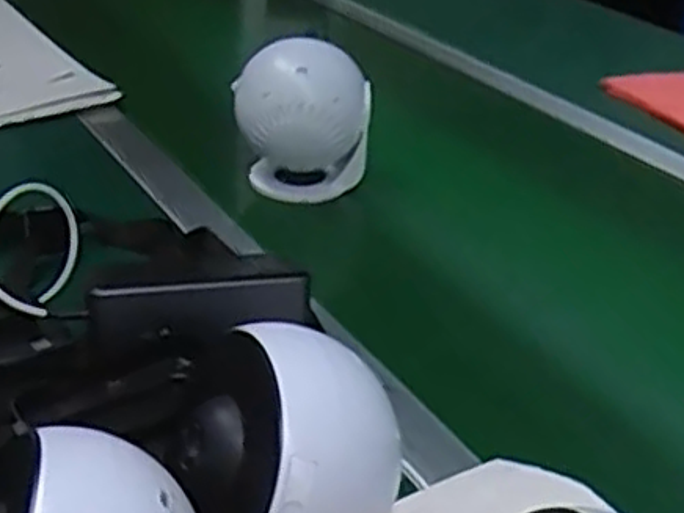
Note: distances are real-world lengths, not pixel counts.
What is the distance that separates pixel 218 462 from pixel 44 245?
33.3 cm

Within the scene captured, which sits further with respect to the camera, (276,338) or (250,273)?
(250,273)

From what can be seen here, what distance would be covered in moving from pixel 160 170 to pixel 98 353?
0.466 meters

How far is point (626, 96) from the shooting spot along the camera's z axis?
104.1 centimetres

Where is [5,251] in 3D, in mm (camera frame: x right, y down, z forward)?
(-235, -3, 633)

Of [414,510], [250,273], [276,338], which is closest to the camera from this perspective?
[276,338]

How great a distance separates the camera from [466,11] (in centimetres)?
176.9

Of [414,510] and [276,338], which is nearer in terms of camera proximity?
[276,338]

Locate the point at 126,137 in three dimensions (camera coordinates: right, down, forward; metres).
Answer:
(-0.220, -0.122, 0.928)

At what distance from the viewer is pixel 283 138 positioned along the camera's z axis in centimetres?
73.3

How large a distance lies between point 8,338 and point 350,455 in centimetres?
24.1

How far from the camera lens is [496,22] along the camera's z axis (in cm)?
155.5

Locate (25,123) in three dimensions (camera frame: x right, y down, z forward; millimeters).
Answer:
(-296, -125, 847)

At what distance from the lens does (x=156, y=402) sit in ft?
1.544

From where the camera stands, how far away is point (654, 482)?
4.734 ft

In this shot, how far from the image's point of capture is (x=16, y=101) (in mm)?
916

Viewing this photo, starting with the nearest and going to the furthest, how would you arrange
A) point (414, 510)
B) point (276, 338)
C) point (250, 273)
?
point (276, 338), point (414, 510), point (250, 273)

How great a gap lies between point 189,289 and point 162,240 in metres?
0.151

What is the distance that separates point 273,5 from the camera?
1.543 m

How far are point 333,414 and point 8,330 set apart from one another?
0.239 meters

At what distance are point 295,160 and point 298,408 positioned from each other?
1.432 ft

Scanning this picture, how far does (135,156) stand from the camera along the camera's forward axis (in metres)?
0.934
